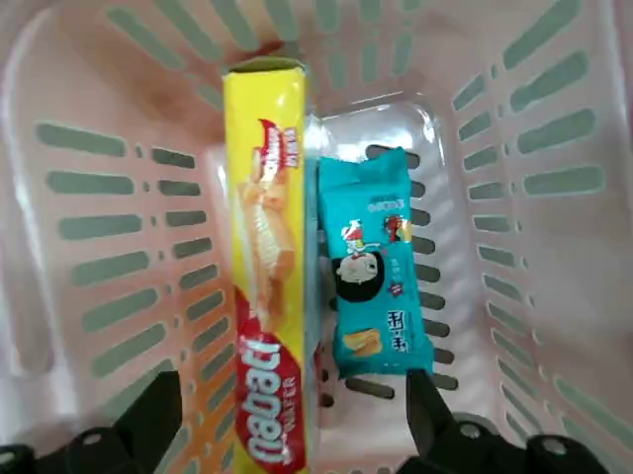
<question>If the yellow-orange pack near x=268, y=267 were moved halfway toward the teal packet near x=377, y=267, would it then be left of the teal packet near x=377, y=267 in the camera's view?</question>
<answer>Yes.</answer>
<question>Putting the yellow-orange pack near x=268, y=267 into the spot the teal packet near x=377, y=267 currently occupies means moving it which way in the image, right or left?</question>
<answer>Right.</answer>
